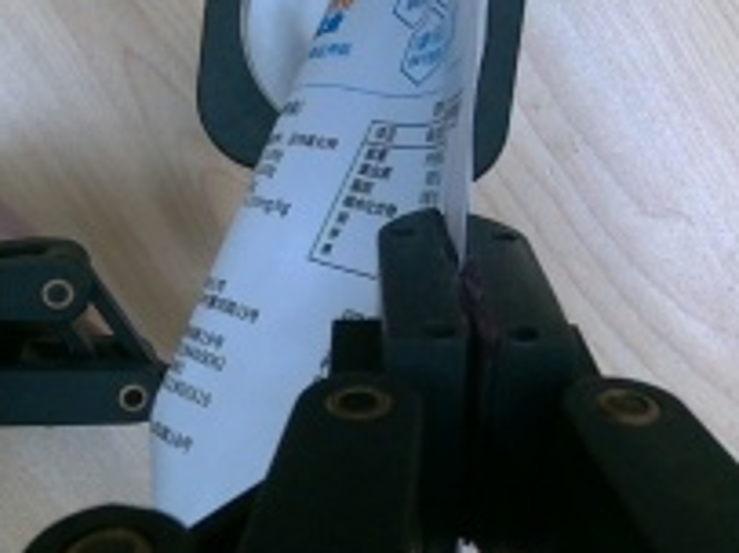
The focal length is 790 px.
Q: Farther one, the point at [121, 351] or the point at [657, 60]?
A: point at [657, 60]
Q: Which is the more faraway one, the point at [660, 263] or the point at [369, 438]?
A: point at [660, 263]
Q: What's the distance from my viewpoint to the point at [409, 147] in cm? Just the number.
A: 13.1
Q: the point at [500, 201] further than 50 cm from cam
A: no
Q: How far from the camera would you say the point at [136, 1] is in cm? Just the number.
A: 25.4
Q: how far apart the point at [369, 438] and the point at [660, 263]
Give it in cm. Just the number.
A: 23.2
